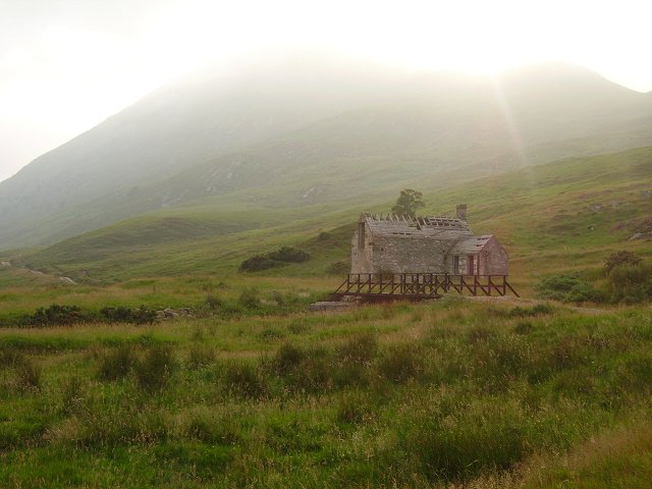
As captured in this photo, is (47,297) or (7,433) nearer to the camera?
(7,433)

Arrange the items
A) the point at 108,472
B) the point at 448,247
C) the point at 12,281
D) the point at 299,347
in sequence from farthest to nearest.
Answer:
the point at 12,281 → the point at 448,247 → the point at 299,347 → the point at 108,472

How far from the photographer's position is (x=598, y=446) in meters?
5.52

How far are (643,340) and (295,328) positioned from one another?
1251cm

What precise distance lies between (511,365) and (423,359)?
2006 millimetres

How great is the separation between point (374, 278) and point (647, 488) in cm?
4317

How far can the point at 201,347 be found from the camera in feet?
50.8

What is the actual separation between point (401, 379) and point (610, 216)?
61.4 m

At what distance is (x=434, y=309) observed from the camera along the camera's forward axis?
23859mm

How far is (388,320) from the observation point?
21.8 m

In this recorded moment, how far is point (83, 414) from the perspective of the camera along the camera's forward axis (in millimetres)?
9031

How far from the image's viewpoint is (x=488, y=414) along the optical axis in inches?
292

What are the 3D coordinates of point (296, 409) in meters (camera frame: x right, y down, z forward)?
(-0.57, 3.22, 9.59)

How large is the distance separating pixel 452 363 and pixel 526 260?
142 feet

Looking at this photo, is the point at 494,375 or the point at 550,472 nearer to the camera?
the point at 550,472

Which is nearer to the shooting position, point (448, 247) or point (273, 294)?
point (273, 294)

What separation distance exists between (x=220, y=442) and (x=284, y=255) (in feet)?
175

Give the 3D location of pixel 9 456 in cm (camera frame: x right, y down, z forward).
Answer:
(-493, 331, 764)

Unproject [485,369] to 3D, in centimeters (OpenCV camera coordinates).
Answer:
(358, 280, 1098)

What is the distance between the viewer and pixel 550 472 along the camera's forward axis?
503 cm

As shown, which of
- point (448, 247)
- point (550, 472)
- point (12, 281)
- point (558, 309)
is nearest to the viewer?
point (550, 472)

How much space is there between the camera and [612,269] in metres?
31.7

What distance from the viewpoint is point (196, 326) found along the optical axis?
2177 cm
